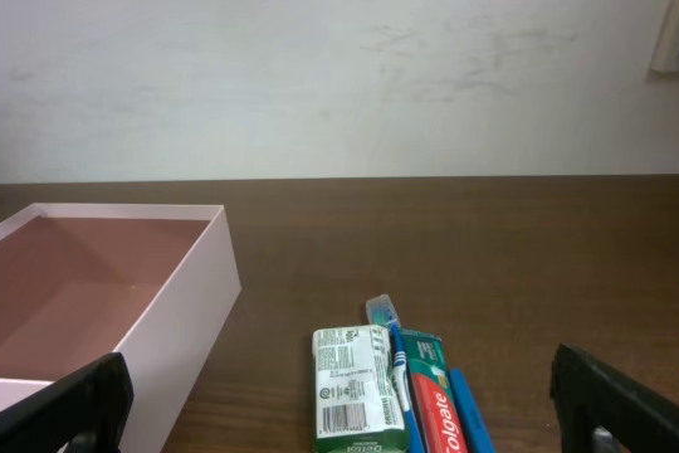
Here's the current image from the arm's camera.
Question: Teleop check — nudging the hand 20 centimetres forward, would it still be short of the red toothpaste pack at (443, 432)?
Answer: no

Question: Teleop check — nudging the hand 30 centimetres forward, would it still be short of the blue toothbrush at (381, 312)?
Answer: no

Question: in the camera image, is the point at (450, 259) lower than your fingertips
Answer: no

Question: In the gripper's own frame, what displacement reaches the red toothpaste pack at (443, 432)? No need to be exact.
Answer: right: 7 centimetres, down: 14 centimetres, forward: 10 centimetres

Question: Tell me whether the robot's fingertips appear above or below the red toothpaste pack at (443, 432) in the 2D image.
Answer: above

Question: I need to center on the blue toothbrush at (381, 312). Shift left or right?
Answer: right

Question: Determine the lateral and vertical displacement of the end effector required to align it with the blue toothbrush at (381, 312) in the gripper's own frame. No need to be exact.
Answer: right: 5 centimetres, down: 14 centimetres

